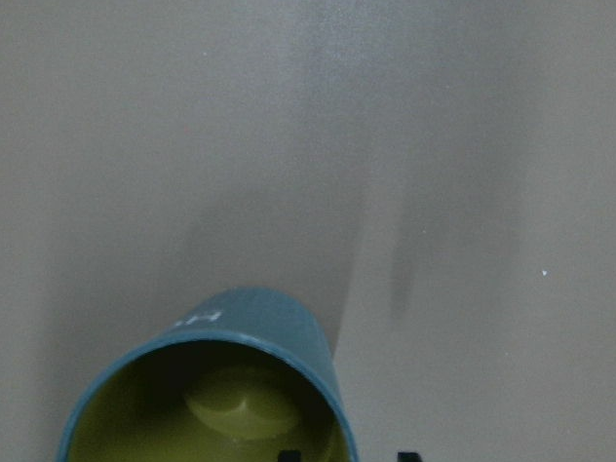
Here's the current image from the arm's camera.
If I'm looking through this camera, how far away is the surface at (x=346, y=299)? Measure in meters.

0.219 m.

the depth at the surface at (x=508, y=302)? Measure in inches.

8.6 in.

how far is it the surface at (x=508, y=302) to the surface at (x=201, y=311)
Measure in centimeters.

14.6 cm.

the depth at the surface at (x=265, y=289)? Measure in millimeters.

213 mm.

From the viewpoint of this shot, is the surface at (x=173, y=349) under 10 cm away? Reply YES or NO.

NO.

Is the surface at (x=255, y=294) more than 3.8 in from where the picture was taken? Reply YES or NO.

YES.

